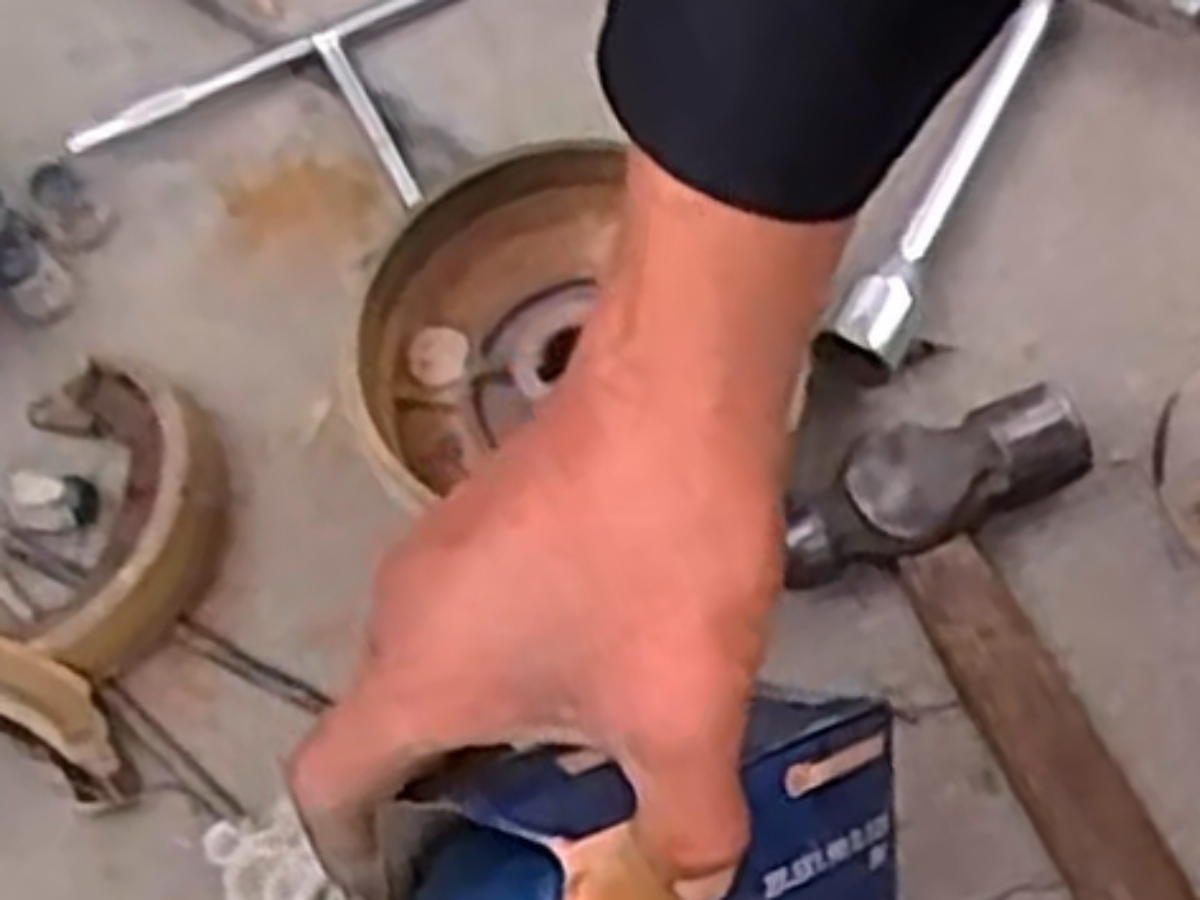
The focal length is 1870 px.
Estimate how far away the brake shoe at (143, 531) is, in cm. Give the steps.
Edges: (119, 364), (97, 687)
Physical size across the view ≈ 10.6 cm
Apparent size = √((119 - 97)² + (687 - 364)²) = 324 px
Distance from the camera = focal length × physical size / apparent size = 1870 × 10.6 / 324 = 61.2 cm
